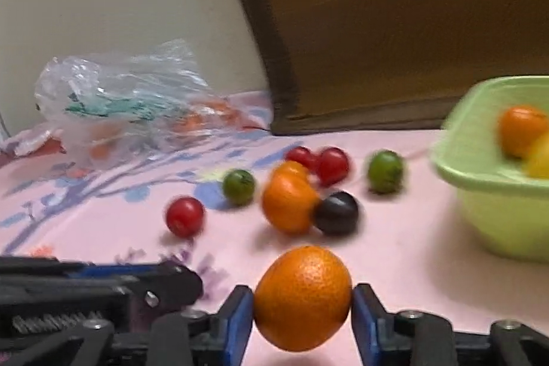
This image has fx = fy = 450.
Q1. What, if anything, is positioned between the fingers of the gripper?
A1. An orange fruit.

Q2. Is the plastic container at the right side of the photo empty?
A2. No, it is not empty.

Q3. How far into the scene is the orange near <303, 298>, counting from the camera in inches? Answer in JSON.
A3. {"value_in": 5.3}

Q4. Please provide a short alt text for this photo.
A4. A robotic gripper and several round, colorful fruits on a pink patterned cloth, with a light green container and a clear plastic bag nearby.

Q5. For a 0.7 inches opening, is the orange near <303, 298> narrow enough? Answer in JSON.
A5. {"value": false}

